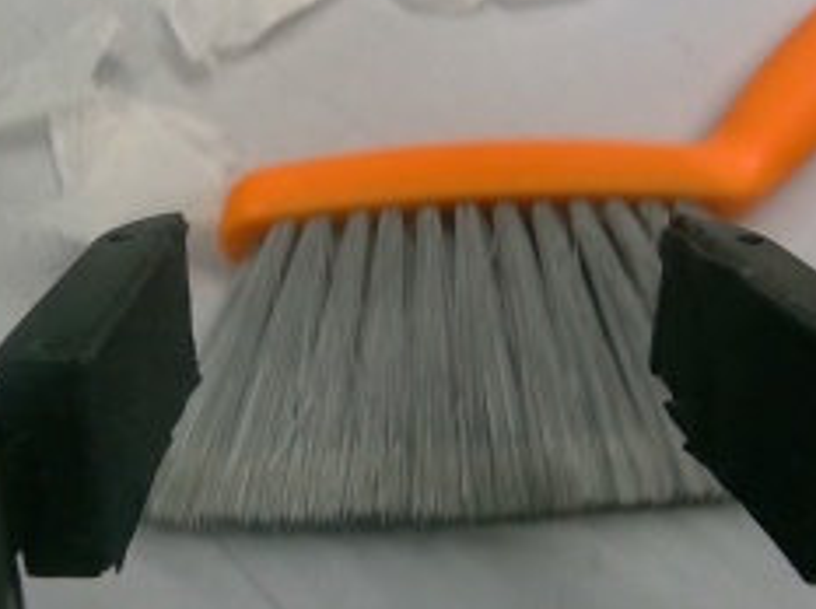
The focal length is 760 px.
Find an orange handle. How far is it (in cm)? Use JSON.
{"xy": [807, 89], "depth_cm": 18.6}
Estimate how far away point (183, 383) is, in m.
0.095
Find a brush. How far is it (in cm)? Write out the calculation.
Location: (432, 390)
Endpoints: (503, 146), (621, 505)
Size in the image = sqrt((621 - 503)^2 + (505 - 146)^2) = 378 px
Actual size: about 7.8 cm
Distance = focal length * actual size / size in the image = 760 * 7.8 / 378 = 15.7 cm
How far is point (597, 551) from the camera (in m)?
0.137
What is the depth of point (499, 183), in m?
0.168
